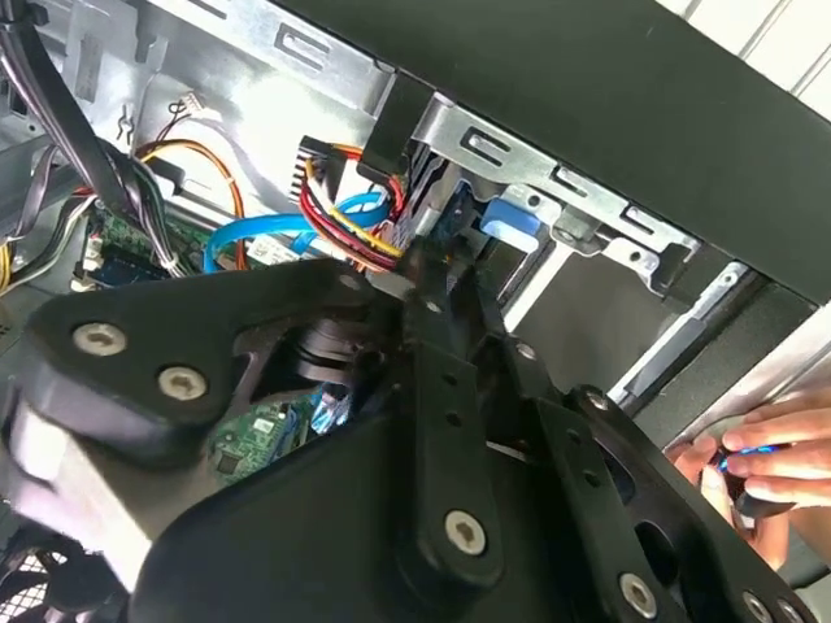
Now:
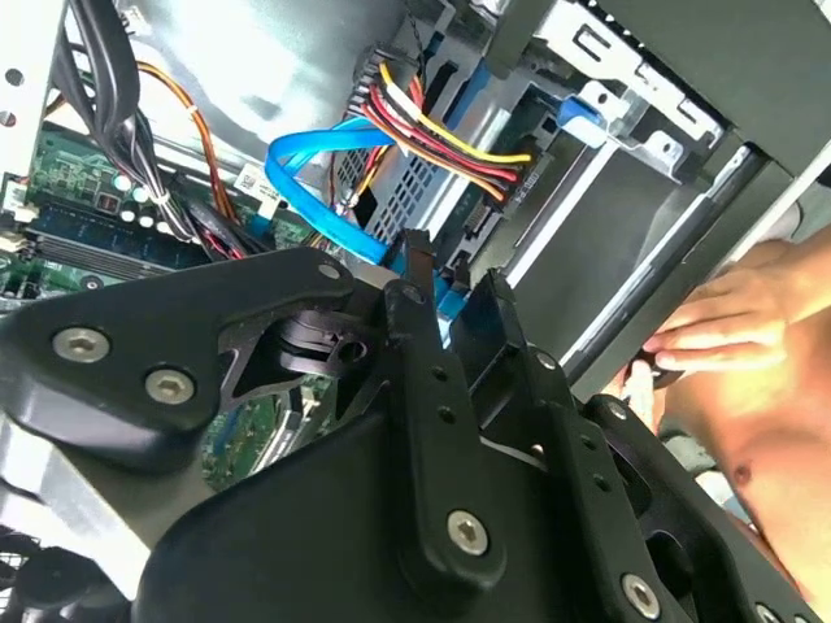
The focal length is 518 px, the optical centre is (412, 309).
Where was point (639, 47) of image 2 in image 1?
[544, 151]
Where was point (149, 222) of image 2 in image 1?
hidden
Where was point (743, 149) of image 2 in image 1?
[735, 266]
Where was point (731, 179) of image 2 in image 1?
[726, 300]
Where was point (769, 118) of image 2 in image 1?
[758, 233]
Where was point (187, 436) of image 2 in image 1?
on the gripper
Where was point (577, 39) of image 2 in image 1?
[466, 142]
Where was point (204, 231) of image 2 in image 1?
hidden
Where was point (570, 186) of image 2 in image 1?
[518, 291]
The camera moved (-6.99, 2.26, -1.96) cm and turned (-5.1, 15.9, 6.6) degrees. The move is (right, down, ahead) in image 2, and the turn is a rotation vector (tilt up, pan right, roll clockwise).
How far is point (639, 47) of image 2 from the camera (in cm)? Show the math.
Match in image 1: (544, 151)
Lens distortion: small
Without the rotation = (544, 151) rotated by (5.1, -15.9, -6.6) degrees = (378, 98)
Parallax in x = 378 - 639 = -261 px
Pixels from centre = 378 - 412 = -34 px
Depth = (focal length * move right - pixels from centre * move ahead) / parallax = (518 * (-6.99) - (-34) * (-1.96)) / (-261) = (-3620.82 - 66.64) / (-261) = -3687.46 / (-261) = 14.1 cm
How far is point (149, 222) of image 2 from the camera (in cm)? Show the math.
Match in image 1: hidden, so can't triangulate
Depth by eye ≈ 27.3 cm
